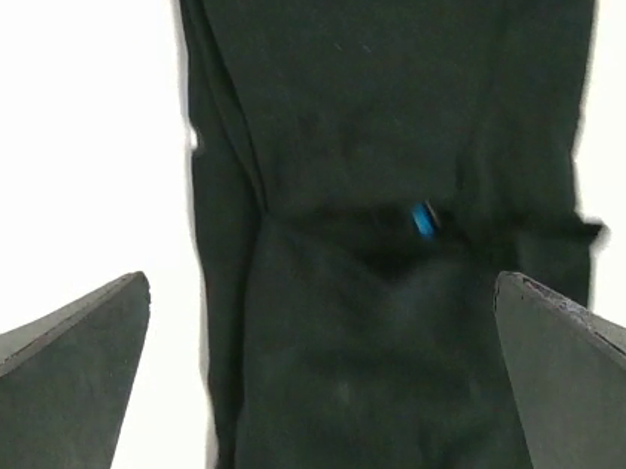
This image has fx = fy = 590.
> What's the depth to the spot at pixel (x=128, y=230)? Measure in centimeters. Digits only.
25.1
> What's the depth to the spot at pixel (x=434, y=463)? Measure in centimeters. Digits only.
29.4
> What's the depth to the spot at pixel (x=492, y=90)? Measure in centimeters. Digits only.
31.1
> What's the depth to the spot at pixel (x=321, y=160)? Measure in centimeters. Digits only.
25.8
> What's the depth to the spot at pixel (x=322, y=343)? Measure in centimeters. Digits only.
26.0
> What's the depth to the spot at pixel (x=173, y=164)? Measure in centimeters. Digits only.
25.6
